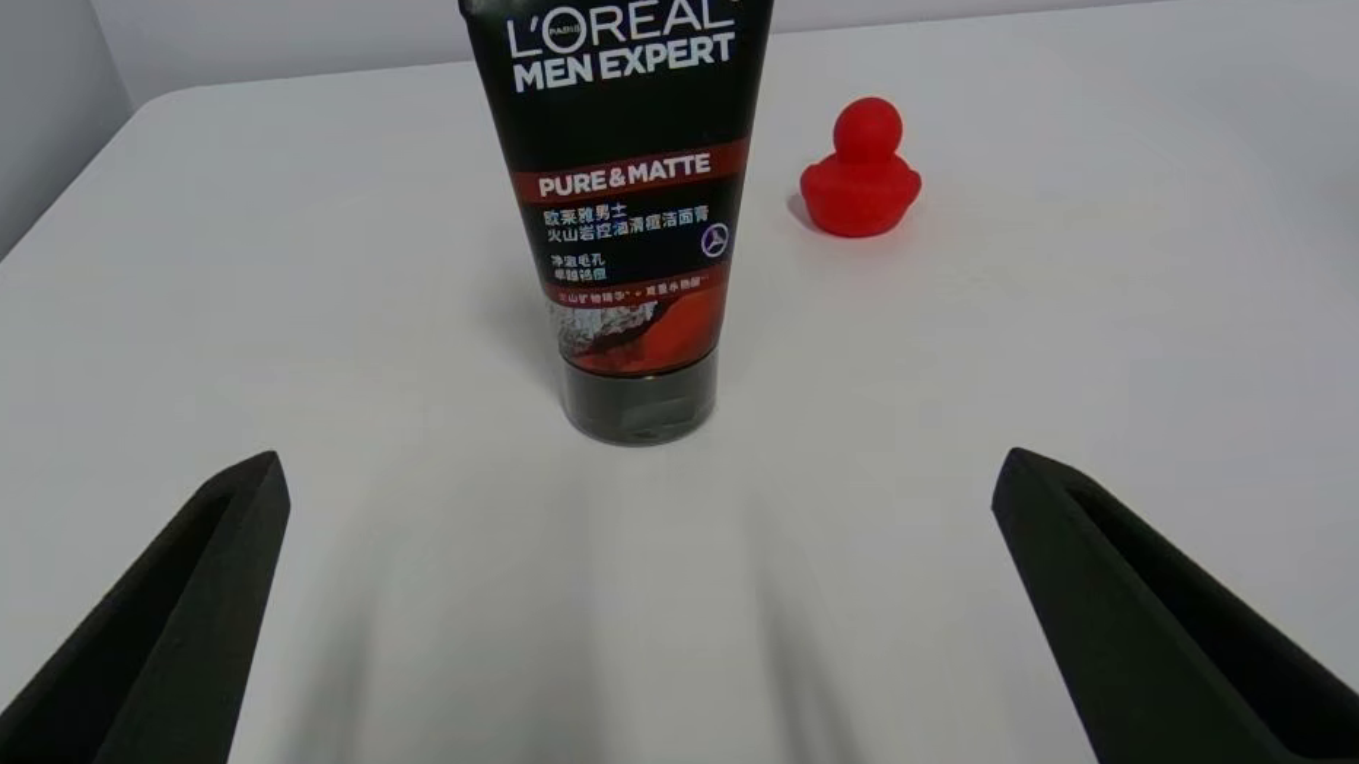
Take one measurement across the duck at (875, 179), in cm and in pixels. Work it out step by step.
Real span ≈ 3.7 cm
Opposite edges: (833, 152), (913, 203)
Apparent span = √((913 − 833)² + (203 − 152)²) = 95 px
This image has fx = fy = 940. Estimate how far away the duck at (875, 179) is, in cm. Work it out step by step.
Distance from the camera = focal length × real span / apparent span = 940 × 3.7 / 95 = 36.6 cm
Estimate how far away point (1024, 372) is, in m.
0.300
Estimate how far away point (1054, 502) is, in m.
0.106
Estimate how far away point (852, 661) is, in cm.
22.2
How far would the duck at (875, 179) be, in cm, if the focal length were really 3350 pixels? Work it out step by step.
Distance from the camera = focal length × real span / apparent span = 3350 × 3.7 / 95 = 130.5 cm
